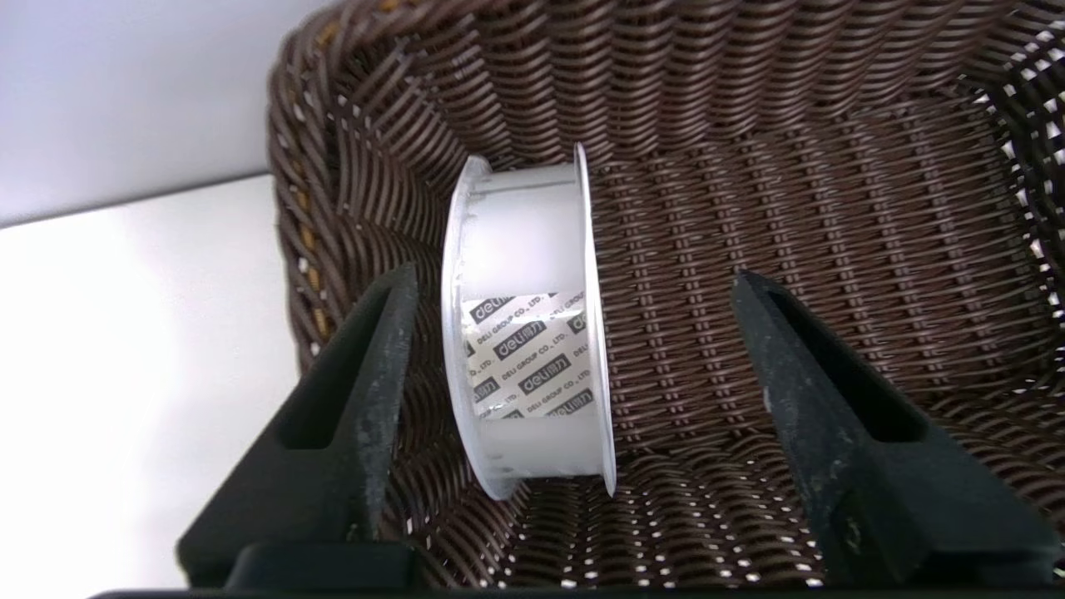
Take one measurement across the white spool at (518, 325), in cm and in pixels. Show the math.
Real size: about 3.8 cm
Edge pixels: (444, 333), (600, 318)
Size in pixels = sqrt((600 - 444)^2 + (333 - 318)^2) = 157 px
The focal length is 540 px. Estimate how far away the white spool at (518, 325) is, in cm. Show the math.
Distance from the camera = focal length * real size / size in pixels = 540 * 3.8 / 157 = 13.1 cm
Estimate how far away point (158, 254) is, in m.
0.260
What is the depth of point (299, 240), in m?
0.145
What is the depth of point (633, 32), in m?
0.165
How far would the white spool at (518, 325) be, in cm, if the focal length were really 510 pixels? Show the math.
Distance from the camera = focal length * real size / size in pixels = 510 * 3.8 / 157 = 12.3 cm
